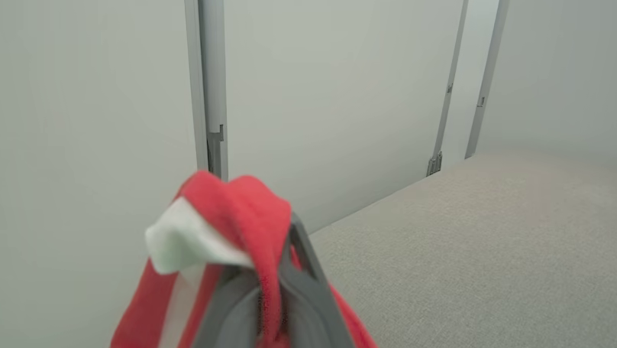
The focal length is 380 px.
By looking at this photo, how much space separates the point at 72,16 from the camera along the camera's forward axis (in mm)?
493

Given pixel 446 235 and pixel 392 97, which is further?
pixel 392 97

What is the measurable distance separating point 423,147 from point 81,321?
1243mm

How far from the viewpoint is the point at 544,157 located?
1.108m

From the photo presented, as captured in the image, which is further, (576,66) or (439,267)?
(576,66)

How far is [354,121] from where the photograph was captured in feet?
3.496

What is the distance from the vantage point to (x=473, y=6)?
1.308 m

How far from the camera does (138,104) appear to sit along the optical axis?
0.596m

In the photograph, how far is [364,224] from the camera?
67.7cm

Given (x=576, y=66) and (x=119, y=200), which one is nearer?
(x=119, y=200)

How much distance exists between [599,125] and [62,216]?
140.1 cm

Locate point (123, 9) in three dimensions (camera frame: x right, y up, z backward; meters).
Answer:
(-0.275, 0.245, -0.544)

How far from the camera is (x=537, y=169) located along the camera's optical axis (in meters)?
0.967

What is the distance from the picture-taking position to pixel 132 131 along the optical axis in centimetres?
59.8

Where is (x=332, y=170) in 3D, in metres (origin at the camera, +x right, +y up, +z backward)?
(0.066, 0.009, -1.058)

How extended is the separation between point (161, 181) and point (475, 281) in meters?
0.532

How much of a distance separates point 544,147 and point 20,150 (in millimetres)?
1418

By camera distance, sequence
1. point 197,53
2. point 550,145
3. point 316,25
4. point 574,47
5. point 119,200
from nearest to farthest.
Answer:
1. point 119,200
2. point 197,53
3. point 316,25
4. point 574,47
5. point 550,145

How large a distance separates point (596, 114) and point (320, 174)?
0.850 m

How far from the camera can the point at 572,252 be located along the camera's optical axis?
23.16 inches

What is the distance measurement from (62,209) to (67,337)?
23.7 centimetres

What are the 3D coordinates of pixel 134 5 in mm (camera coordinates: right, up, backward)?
(-263, 254, -553)

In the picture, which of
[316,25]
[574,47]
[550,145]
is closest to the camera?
[316,25]
